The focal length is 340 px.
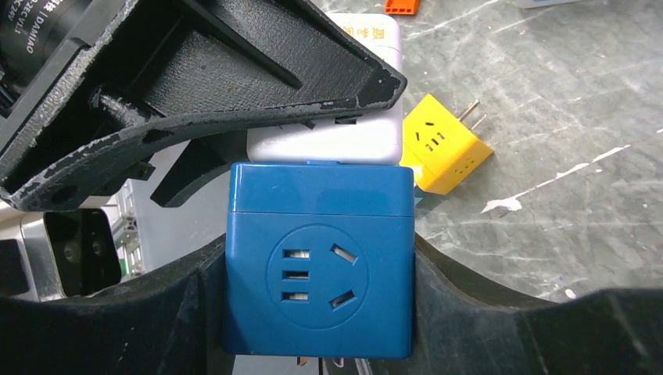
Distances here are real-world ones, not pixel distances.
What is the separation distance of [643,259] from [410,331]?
9.17 inches

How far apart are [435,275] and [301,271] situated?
0.04 meters

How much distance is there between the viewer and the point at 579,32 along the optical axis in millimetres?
268

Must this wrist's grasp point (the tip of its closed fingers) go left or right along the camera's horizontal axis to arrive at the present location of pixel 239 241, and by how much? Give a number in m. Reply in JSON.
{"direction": "left", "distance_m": 0.024}

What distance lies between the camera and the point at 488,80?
30.7 cm

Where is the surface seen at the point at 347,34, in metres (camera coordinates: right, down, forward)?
(0.003, -0.049, 0.111)

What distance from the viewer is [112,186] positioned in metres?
0.15

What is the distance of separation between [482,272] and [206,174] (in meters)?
0.24

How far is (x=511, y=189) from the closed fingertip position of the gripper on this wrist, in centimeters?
20.9

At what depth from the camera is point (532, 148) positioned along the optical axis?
0.28 m

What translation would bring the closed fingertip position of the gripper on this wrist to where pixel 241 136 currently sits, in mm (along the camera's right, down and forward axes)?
(-45, -45, 30)

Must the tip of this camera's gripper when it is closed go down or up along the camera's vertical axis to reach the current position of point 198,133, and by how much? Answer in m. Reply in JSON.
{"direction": "up", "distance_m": 0.036}

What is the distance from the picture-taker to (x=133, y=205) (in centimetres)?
70.9

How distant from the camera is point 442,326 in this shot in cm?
7.7

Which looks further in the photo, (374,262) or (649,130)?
(649,130)

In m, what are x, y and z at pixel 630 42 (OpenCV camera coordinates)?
(0.217, -0.106, 0.249)

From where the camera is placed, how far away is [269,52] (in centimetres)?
11.0

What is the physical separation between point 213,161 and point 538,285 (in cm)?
26.3

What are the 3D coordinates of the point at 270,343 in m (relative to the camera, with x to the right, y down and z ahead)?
(-0.020, 0.047, 0.100)

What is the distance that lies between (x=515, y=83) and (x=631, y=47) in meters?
0.08

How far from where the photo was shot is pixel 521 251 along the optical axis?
28.1 cm

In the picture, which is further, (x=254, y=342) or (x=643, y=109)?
(x=643, y=109)

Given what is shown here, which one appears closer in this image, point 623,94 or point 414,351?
point 414,351

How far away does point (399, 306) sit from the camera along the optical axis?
101 mm

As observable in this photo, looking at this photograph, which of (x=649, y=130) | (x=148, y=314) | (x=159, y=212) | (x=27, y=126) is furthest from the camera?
(x=159, y=212)

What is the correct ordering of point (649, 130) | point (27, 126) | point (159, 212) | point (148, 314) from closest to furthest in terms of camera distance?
point (148, 314)
point (27, 126)
point (649, 130)
point (159, 212)

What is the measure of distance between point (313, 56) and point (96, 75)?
0.06m
